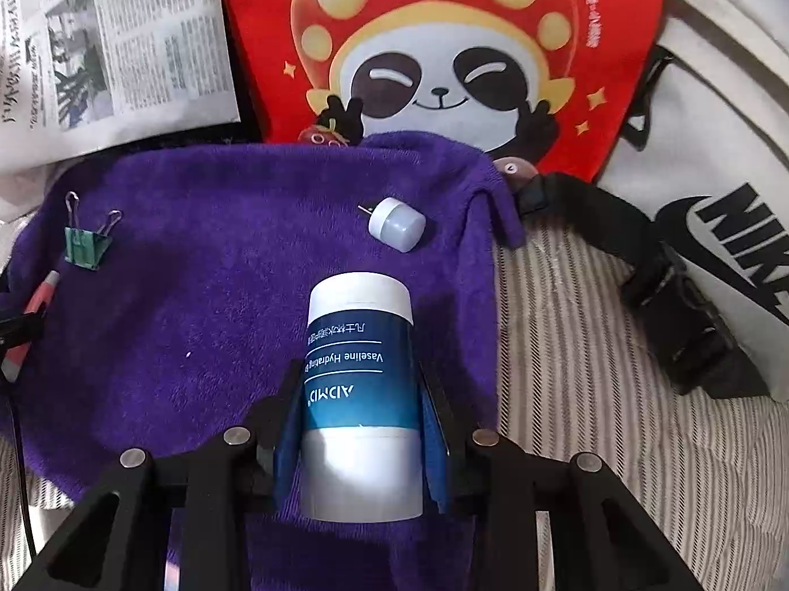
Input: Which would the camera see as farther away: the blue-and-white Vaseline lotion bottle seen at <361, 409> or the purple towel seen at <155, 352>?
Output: The purple towel.
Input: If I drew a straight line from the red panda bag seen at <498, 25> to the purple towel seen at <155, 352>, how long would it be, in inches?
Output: Around 9.4 inches.
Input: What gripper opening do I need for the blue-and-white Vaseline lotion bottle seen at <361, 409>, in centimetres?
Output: Around 3.3 centimetres.
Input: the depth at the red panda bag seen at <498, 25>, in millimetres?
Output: Around 125 millimetres.
